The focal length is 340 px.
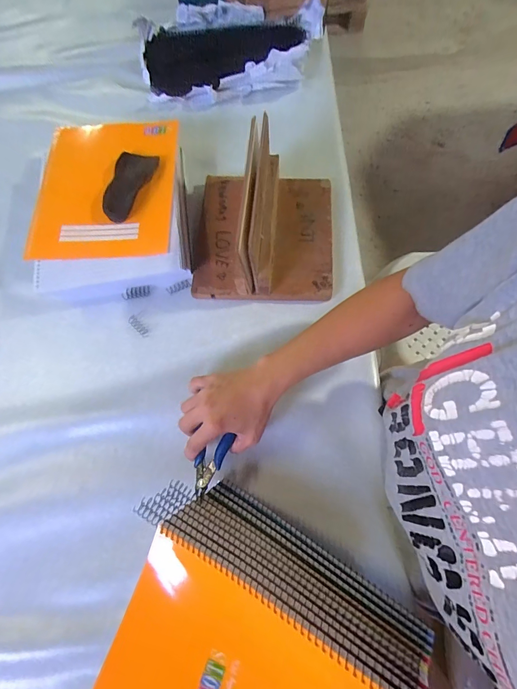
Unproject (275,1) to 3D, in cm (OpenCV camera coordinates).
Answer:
(3.0, -58.6, 57.9)

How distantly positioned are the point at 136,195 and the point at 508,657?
57.9 cm

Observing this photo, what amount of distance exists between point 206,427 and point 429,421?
0.744ft

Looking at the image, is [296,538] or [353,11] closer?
[296,538]

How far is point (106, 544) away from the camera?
39.9cm

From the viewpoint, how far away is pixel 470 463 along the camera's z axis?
20.5 cm

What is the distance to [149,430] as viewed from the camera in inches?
17.27

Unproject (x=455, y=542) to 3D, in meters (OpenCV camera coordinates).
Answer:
(0.129, 0.130, 0.222)

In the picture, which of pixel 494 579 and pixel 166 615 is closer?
pixel 494 579

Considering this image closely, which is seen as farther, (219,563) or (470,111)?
(470,111)

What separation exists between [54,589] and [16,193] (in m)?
0.59

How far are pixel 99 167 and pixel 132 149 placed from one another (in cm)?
6.1

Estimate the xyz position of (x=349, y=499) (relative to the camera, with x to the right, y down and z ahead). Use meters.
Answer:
(0.109, 0.185, 0.404)

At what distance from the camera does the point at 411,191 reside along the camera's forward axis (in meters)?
1.49

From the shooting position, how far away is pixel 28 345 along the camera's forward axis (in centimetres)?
47.9

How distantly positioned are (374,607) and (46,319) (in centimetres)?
52.9

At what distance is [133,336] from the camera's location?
1.576 feet

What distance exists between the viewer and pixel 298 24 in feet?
1.96

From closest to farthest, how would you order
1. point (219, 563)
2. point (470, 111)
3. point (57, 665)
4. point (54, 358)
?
point (219, 563) → point (57, 665) → point (54, 358) → point (470, 111)

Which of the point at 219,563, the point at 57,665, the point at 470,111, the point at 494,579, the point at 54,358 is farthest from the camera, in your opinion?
the point at 470,111

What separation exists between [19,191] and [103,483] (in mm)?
506

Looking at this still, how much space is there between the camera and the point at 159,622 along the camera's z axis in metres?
0.34

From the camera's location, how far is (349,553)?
1.253ft
